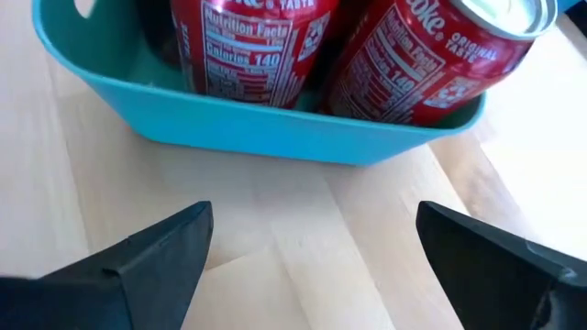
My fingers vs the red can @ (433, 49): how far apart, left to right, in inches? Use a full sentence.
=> The TCP must translate sideways to align with the red can @ (433, 49), by 1.9 inches right.
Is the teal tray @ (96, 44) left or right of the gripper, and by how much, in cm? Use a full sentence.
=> Compared with the fingertips, the teal tray @ (96, 44) sits off to the side by 11.7 centimetres left.
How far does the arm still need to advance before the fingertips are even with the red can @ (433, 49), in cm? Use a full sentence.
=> Only counting the approach direction, the red can @ (433, 49) is forward of the fingertip plane by 3.7 centimetres.
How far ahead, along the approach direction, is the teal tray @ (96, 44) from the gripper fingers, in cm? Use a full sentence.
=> The along-axis distance from the fingertips to the teal tray @ (96, 44) works out to 7.8 centimetres.
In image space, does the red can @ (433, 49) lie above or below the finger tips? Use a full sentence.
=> In the 2D image, the red can @ (433, 49) is above the finger tips.
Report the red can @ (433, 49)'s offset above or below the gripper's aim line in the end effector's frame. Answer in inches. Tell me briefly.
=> It's 2.2 inches up in the gripper's frame.
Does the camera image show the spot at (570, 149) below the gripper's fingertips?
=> No.
